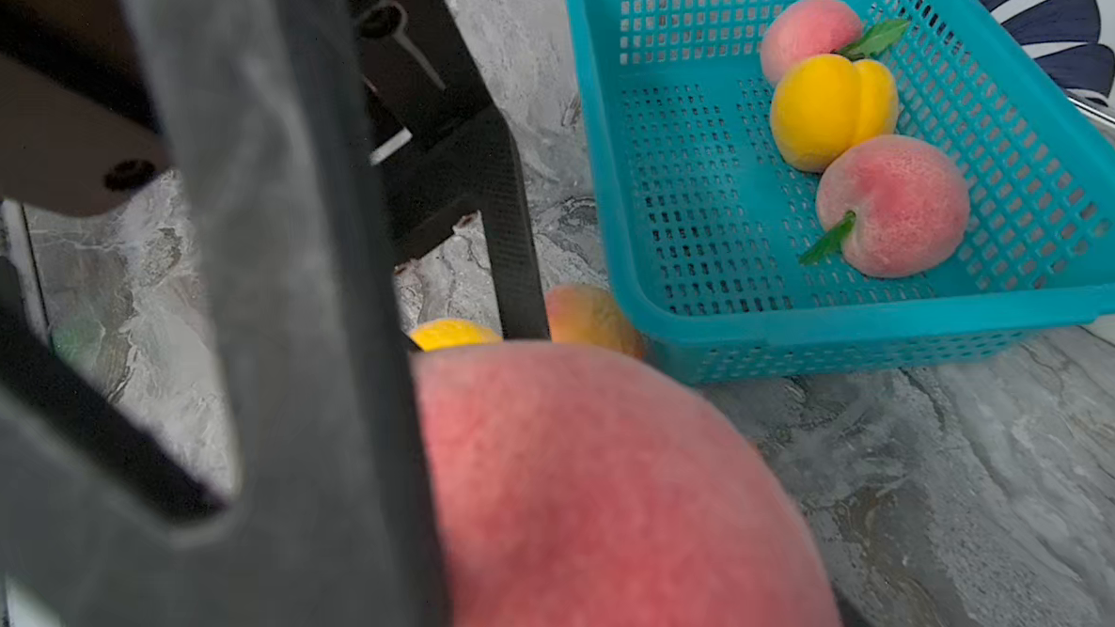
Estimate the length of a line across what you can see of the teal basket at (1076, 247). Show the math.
True size: about 25.9 cm
Opposite edges: (593, 175), (1076, 111)
Size in the image = sqrt((1076 - 593)^2 + (175 - 111)^2) = 487 px
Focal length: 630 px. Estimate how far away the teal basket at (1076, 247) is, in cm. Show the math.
Distance = focal length * true size / size in the image = 630 * 25.9 / 487 = 33.5 cm
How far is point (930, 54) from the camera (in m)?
0.430
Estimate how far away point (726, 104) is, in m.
0.522
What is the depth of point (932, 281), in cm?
39.5
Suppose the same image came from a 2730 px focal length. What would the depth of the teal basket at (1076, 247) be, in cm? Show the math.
Distance = focal length * true size / size in the image = 2730 * 25.9 / 487 = 145.2 cm
